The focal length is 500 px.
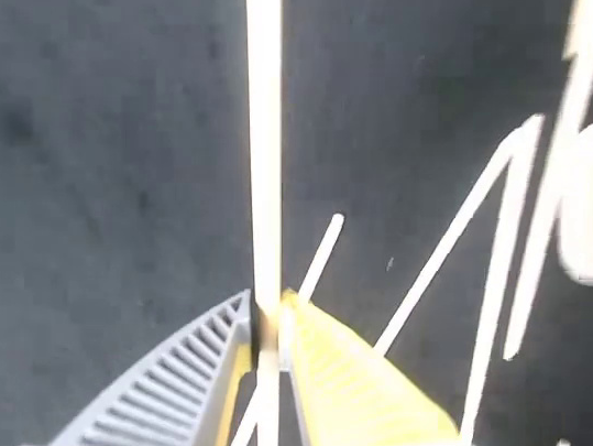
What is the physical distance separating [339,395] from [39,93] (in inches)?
8.63

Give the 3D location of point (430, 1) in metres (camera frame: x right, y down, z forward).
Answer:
(0.058, -0.096, 0.222)

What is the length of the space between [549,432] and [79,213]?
264mm

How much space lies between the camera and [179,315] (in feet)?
0.854

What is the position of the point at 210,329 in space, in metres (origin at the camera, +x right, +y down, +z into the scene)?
(-0.020, 0.025, 0.115)

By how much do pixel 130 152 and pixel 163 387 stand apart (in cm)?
17.4

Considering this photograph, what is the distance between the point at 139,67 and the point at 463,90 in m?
0.150

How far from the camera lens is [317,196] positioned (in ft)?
0.799

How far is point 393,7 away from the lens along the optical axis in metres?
0.223

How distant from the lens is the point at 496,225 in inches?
9.47

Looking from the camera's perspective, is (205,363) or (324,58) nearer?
(205,363)

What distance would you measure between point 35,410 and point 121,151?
155mm

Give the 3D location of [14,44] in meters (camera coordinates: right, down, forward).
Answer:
(-0.134, -0.085, 0.237)

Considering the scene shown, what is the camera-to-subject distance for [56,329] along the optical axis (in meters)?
0.267

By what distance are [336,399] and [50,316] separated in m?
0.221

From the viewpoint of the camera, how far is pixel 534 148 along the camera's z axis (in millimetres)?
233

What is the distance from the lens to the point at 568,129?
0.230 m

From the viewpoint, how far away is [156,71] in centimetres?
23.6

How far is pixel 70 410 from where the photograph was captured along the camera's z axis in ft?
0.902

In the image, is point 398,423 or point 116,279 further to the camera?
point 116,279
